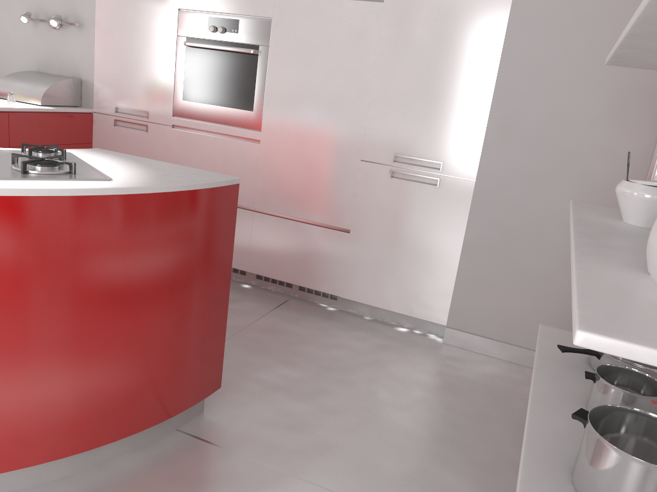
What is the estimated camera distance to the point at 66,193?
1417 millimetres

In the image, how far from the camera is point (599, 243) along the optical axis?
55.3 inches

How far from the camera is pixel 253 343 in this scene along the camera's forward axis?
8.82 feet

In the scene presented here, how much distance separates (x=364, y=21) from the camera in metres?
2.82

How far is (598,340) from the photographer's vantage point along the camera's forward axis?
2.61 ft

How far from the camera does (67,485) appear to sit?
1.65m

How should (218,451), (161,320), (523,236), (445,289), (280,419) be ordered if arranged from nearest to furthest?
1. (161,320)
2. (218,451)
3. (280,419)
4. (523,236)
5. (445,289)

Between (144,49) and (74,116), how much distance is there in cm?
60

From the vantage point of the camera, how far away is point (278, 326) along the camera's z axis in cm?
291

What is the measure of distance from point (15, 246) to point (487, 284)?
215cm

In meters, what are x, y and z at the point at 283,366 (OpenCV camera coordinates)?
(-0.20, 0.53, 2.51)

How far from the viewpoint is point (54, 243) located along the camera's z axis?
144 centimetres

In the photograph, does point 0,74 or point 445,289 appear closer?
point 445,289

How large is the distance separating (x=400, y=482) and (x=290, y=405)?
54 centimetres

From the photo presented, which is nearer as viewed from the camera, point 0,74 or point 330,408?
point 330,408

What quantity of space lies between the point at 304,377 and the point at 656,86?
1944 millimetres

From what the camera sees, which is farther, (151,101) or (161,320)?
(151,101)

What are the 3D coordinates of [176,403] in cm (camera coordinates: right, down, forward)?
(-50, 52, 188)

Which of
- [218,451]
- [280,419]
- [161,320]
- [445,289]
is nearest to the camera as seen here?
[161,320]

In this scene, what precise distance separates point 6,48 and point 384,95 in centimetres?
262

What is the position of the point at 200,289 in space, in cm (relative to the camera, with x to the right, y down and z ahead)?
(-41, 14, 184)

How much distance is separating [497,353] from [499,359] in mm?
31

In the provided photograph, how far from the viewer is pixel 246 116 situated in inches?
125
